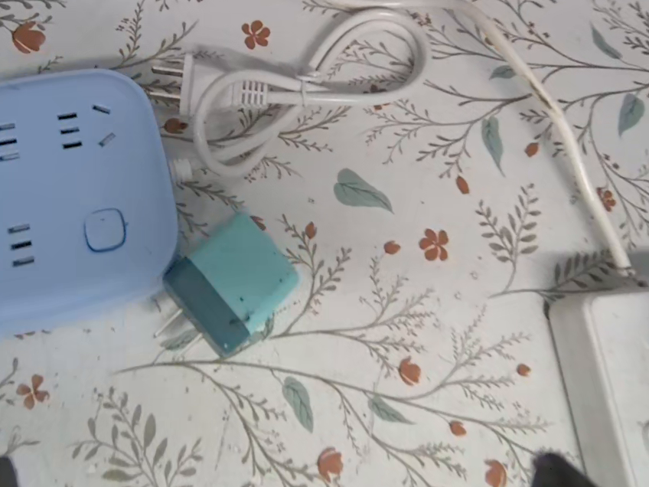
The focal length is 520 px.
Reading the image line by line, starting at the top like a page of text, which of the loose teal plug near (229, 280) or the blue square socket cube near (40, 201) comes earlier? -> the blue square socket cube
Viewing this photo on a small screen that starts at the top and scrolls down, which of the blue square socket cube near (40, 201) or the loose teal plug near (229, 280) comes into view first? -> the blue square socket cube
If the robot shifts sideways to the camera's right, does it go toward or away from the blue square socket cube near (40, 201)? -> away from
